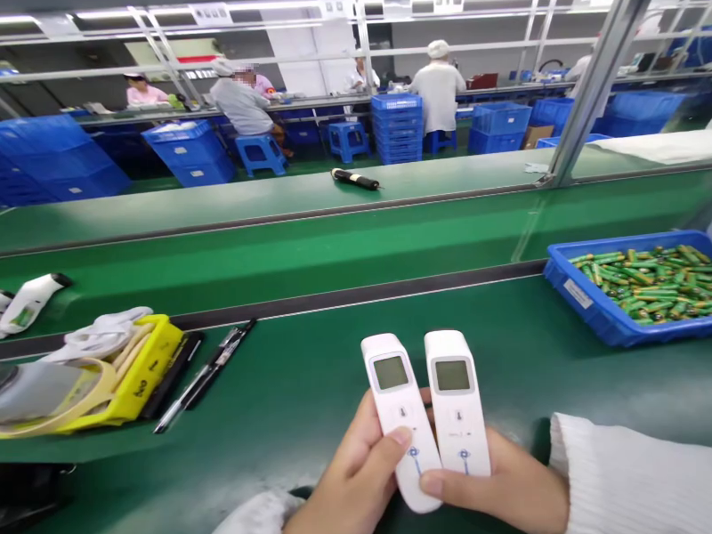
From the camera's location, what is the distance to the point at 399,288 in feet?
1.41

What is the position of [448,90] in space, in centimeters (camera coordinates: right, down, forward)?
(93.9, -236.1, 253.8)

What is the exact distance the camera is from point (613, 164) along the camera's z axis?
829 millimetres

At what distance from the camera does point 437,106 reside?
8.477ft

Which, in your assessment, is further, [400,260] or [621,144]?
[621,144]

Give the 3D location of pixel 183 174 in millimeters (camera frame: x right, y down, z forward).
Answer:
(-1656, -1220, 2933)

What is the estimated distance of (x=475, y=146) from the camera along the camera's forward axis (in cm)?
293.8

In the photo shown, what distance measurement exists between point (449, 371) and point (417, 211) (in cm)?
55.1

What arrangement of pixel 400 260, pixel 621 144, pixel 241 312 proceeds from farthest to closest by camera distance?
1. pixel 621 144
2. pixel 400 260
3. pixel 241 312

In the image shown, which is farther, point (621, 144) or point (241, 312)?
point (621, 144)

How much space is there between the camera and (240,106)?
2.66 metres

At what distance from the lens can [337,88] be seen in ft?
11.45

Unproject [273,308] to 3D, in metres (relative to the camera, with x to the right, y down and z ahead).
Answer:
(-0.115, 0.079, 0.436)

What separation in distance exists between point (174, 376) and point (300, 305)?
0.564 feet

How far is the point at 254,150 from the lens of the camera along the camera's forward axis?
2.97m

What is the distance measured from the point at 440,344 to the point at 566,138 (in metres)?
0.70

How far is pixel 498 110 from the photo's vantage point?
243.7cm

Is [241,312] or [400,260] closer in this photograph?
[241,312]

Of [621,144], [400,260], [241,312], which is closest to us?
[241,312]

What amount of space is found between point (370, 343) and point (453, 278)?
9.25 inches

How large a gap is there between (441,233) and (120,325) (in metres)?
0.55

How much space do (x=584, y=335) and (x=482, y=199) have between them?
53.6 centimetres

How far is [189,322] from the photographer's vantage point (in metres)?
0.45
